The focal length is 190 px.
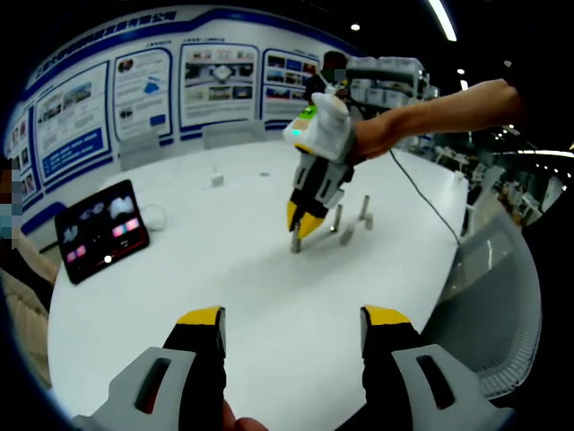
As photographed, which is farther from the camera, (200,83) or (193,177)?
(200,83)

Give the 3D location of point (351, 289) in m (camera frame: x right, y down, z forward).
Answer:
(0.089, 0.101, 0.255)

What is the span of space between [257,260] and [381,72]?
9.347 feet

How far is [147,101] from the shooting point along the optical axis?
1.239 metres

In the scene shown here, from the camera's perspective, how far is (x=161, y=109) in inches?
55.01

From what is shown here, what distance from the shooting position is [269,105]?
2119 mm

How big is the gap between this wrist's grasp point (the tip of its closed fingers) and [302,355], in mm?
109

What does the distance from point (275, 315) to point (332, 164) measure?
20.7 centimetres

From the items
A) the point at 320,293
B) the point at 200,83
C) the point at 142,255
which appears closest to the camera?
the point at 320,293

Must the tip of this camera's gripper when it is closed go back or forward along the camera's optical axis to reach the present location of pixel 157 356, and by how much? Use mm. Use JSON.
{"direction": "back", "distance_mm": 72}

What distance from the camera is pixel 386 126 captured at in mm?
225

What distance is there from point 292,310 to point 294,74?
2763 mm

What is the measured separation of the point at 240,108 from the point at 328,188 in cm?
221.2

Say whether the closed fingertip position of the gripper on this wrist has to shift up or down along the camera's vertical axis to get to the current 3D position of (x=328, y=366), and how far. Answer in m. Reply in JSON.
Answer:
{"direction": "down", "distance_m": 0.102}

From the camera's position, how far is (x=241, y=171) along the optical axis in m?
0.644

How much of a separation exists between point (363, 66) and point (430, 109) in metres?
2.715

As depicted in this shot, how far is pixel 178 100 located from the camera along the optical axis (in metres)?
1.455

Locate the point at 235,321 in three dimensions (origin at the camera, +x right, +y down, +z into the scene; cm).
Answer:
(-6.7, 12.5, 20.5)

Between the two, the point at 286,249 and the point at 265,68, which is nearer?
the point at 286,249

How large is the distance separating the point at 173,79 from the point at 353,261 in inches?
87.93

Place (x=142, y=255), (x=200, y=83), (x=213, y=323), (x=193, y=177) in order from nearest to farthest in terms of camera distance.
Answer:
1. (x=213, y=323)
2. (x=142, y=255)
3. (x=193, y=177)
4. (x=200, y=83)

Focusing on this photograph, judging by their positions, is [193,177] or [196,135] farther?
[196,135]

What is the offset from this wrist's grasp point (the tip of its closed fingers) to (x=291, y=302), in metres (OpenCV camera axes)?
(-0.001, 0.050, 0.120)

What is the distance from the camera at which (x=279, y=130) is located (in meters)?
2.394

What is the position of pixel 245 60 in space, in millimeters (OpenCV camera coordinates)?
(-520, -1859, 1599)

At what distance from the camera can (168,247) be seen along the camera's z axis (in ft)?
0.992

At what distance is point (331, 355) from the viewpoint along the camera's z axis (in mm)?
173
